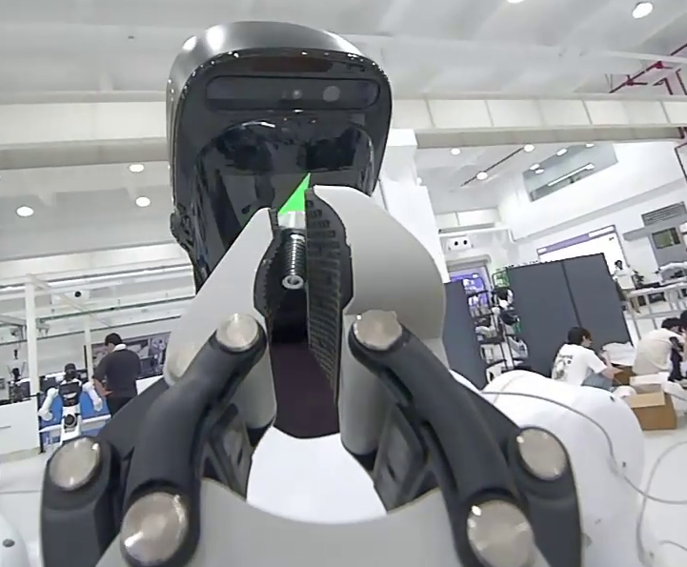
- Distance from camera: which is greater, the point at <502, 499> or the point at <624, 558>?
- The point at <624, 558>.
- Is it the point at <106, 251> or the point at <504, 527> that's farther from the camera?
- The point at <106, 251>.
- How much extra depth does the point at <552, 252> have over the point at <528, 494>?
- Roughly 258.4 inches.
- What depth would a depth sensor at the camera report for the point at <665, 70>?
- Roughly 265.0 inches.
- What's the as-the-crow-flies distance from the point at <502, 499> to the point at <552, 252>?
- Roughly 283.7 inches.
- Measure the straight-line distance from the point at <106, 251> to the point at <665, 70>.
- Roughly 354.5 inches.
